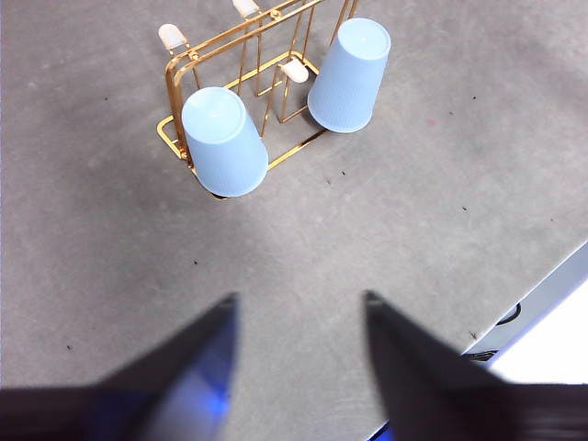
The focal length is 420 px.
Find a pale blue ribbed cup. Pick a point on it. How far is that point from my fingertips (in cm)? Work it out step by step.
Where the fingertips would meet: pixel (300, 305), depth ≈ 13.3 cm
Pale blue ribbed cup: pixel (344, 92), depth ≈ 46.0 cm
Ahead = object depth − fingertip depth = 46.0 − 13.3 = 32.7 cm
Right of the fingertips ≈ 4.7 cm
Down from the fingertips ≈ -16.9 cm
Straight-line distance = √(ahead² + right² + down²) = √(32.7² + 4.7² + (-16.9)²) = 37.1 cm
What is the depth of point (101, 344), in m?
0.42
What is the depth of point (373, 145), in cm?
56.3
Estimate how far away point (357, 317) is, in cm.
47.3
